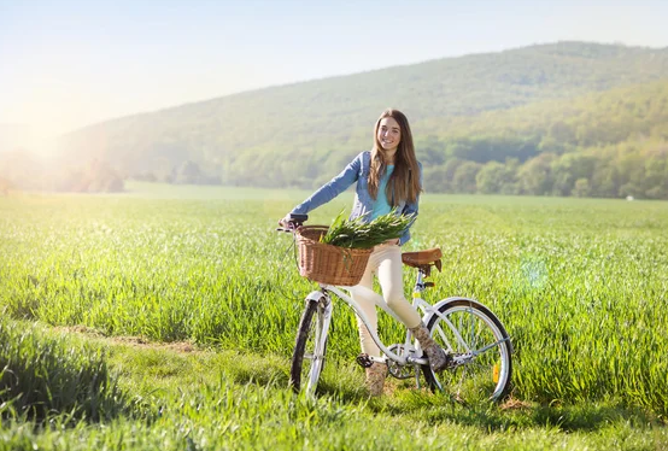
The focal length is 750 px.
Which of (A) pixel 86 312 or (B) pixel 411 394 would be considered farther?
(A) pixel 86 312

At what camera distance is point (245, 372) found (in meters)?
6.88

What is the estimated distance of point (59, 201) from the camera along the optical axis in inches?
2161

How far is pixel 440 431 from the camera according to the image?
17.2 ft

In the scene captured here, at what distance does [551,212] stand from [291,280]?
1401 inches

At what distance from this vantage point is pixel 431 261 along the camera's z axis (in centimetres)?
609

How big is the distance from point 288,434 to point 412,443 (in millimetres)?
716

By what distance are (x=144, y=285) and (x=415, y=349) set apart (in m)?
4.88

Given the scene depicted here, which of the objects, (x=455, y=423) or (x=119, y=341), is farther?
(x=119, y=341)

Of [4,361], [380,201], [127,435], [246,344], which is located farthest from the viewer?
[246,344]

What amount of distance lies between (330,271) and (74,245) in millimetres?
12908

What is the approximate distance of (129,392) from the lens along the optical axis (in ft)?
16.9

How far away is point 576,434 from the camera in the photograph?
5222 millimetres

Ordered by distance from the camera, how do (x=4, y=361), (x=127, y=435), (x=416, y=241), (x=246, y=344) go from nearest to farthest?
(x=127, y=435) → (x=4, y=361) → (x=246, y=344) → (x=416, y=241)

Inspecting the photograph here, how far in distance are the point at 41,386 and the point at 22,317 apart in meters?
5.32

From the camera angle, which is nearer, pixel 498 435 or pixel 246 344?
pixel 498 435

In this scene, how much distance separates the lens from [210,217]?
34.1 meters

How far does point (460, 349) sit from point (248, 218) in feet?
89.2

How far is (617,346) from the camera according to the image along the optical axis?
631 cm

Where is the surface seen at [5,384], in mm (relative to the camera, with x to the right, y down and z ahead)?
(-2008, 969, 4610)

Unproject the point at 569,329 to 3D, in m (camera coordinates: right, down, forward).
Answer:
(2.24, 0.99, 7.14)

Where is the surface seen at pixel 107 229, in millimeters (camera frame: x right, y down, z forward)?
(-7094, 132, 23633)

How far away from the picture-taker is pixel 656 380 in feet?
19.3
